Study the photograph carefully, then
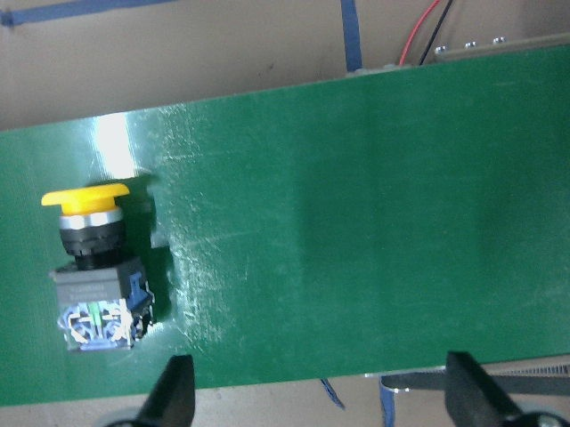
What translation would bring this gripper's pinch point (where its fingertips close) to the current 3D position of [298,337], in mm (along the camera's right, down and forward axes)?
(-6, 7, 56)

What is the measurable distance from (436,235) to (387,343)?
61 mm

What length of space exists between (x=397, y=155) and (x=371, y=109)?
0.085ft

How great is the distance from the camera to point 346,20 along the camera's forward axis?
267 mm

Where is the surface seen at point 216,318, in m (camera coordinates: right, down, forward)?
(-0.037, 0.055, 0.217)

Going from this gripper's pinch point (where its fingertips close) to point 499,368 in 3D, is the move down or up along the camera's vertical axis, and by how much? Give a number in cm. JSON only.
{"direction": "down", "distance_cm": 2.5}

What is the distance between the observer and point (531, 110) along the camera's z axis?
0.20m

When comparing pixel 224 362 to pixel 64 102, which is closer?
pixel 224 362

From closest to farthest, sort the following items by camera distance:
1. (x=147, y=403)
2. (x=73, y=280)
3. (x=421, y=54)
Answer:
(x=147, y=403) → (x=73, y=280) → (x=421, y=54)

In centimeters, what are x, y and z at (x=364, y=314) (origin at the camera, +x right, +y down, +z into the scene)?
(4.0, 5.2, 21.3)

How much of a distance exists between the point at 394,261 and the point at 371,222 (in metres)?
0.02

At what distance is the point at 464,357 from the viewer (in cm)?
13.7

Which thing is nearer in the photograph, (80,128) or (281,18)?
(80,128)

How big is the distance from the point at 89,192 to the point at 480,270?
0.647ft

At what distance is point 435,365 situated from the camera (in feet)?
0.70

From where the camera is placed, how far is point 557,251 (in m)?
0.20

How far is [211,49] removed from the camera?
27.5cm

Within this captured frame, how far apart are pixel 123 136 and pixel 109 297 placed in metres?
0.08

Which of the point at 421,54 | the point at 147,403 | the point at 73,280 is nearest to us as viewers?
the point at 147,403

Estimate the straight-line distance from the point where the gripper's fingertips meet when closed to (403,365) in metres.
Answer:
0.07

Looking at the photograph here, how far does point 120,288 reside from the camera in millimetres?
201

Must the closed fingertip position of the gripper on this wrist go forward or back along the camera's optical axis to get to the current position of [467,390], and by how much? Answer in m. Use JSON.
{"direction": "back", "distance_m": 0.033}

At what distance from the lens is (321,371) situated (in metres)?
0.22

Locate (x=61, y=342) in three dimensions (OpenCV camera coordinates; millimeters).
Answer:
(-121, 69, 222)

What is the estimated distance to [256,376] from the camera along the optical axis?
0.718 ft

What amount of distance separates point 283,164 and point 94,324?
124 millimetres

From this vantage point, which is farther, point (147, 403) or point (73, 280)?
point (73, 280)
